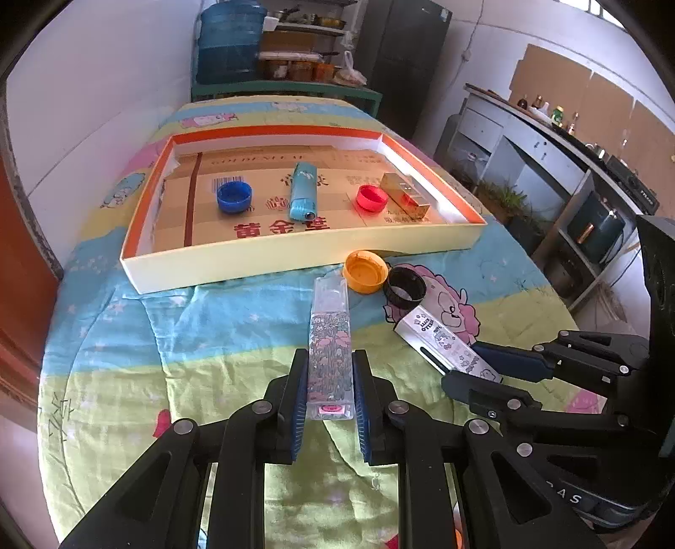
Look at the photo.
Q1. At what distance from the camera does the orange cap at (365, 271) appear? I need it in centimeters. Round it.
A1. 18cm

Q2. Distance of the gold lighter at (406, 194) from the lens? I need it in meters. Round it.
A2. 0.24m

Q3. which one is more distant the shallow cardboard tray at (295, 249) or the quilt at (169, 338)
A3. the shallow cardboard tray

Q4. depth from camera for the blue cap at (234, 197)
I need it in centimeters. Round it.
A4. 20cm

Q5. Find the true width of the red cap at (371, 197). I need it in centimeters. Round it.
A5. 3cm

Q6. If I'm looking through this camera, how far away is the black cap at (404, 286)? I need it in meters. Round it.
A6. 0.18m

